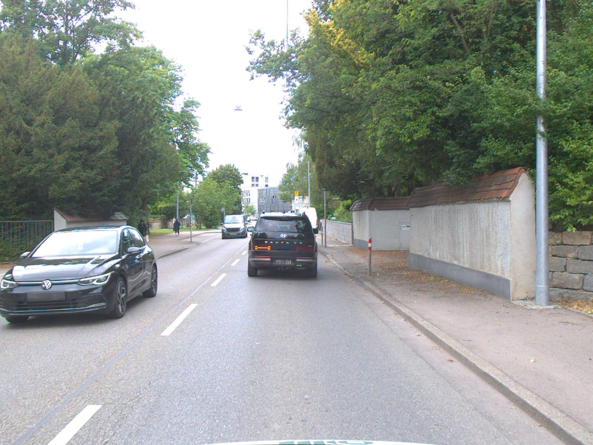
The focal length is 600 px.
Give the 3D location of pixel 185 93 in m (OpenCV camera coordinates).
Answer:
(-11.16, -12.39, 60.12)

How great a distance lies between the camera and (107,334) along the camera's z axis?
8.16 meters

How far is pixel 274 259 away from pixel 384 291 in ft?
11.3

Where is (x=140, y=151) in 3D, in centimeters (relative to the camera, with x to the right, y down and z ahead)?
(-691, -299, 2652)

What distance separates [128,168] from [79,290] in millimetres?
19537

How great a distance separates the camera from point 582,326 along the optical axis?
7.85 meters

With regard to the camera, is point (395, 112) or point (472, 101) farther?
point (395, 112)

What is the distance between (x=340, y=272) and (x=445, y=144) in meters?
6.25

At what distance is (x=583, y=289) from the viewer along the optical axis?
9.83 meters

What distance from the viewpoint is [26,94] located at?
2262cm

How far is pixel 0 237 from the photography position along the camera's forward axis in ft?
74.1

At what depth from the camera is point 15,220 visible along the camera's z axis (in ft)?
75.0

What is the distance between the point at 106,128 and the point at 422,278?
15341 millimetres

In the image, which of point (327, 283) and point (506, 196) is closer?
point (506, 196)

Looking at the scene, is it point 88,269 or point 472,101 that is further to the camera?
point 472,101

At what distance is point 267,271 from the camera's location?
52.0 ft

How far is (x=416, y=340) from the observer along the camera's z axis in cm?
786

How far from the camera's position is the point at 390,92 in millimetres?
12205

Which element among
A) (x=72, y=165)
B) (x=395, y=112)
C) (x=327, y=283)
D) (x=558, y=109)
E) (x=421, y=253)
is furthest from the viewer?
(x=72, y=165)

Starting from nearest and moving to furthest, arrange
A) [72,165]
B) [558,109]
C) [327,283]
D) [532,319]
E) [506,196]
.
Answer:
[532,319] < [558,109] < [506,196] < [327,283] < [72,165]

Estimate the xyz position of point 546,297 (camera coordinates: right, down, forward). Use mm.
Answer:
(4046, 1155, 9688)

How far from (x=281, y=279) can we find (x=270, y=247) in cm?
108

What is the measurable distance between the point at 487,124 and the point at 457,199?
2948 millimetres
